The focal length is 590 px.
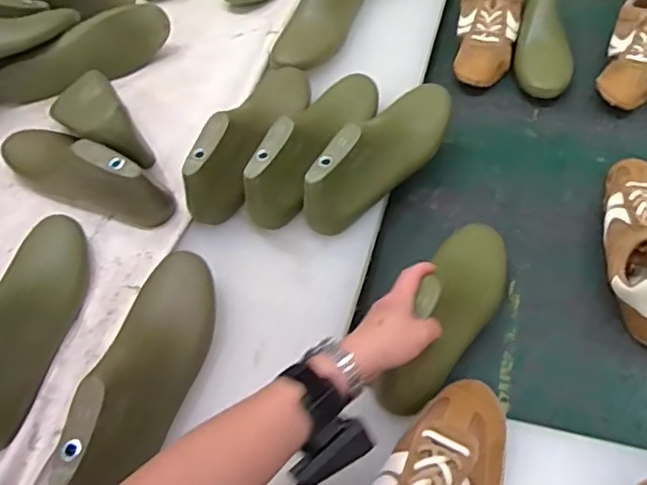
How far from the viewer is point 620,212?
2.240ft

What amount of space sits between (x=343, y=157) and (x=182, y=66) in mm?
414

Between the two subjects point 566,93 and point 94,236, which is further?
point 566,93

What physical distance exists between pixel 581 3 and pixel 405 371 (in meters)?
0.813

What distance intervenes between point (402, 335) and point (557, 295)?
289 millimetres

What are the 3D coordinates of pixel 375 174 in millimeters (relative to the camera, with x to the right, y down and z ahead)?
(63, -82, 701)

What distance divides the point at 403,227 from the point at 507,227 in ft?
0.444

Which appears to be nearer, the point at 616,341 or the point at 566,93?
the point at 616,341

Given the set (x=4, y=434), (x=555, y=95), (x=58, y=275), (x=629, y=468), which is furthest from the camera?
(x=555, y=95)

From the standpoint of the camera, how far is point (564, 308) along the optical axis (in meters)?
0.682

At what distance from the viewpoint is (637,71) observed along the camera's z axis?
2.725 ft

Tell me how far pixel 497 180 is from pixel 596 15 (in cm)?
44.1

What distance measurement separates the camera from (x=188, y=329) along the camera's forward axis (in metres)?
0.600

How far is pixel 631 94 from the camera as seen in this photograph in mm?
833

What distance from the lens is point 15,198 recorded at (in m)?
0.800

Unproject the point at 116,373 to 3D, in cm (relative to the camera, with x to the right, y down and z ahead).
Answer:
(-18.2, 11.6, 53.2)

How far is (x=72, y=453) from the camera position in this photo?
49.4cm

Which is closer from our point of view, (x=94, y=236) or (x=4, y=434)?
(x=4, y=434)

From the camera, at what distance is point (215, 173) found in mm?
712

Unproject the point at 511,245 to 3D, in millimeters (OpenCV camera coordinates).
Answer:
(241, 4, 737)

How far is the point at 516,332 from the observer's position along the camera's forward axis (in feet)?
2.171

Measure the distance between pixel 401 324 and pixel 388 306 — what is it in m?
0.024

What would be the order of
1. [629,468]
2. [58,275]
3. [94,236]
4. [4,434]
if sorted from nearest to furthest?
1. [629,468]
2. [4,434]
3. [58,275]
4. [94,236]
